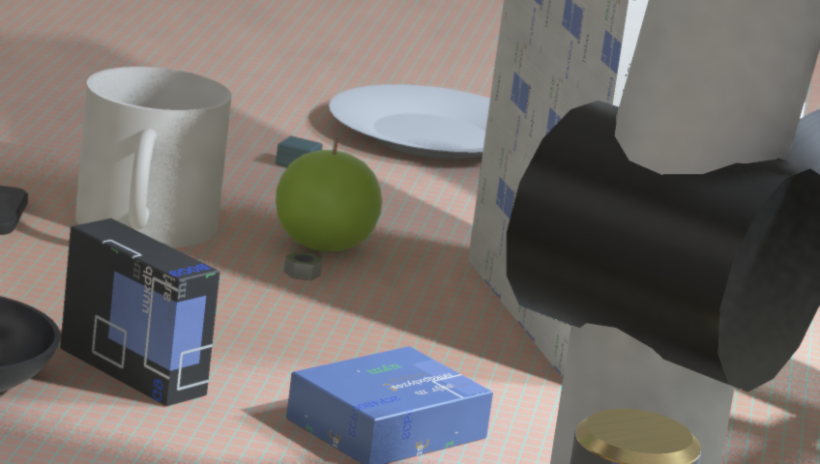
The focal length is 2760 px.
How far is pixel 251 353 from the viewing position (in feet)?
5.019

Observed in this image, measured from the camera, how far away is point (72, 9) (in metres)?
2.135

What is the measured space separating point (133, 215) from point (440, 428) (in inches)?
11.22

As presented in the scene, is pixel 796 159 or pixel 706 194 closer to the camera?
pixel 706 194

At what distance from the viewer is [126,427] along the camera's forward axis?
1.416m

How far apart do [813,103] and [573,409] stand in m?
0.939

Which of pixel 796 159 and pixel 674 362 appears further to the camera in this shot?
pixel 796 159

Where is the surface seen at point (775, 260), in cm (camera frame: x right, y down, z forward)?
(15.9, 1.2, 120.5)

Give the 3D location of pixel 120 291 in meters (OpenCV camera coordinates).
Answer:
(-0.153, 0.031, 1.457)

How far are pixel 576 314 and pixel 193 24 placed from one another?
954 mm

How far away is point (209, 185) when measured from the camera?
65.87 inches

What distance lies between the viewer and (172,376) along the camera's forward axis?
1442 mm

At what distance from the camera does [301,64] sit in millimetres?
2071

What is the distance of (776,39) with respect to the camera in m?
1.194

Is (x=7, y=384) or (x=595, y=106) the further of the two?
(x=7, y=384)

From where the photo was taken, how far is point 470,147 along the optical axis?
191.6 cm

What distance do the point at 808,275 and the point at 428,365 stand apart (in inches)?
11.50
